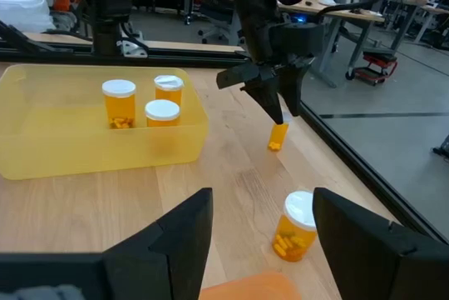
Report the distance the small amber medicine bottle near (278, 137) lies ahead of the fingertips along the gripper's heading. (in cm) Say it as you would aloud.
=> thirty-one centimetres
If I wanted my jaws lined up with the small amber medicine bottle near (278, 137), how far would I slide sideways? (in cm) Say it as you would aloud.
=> five centimetres right
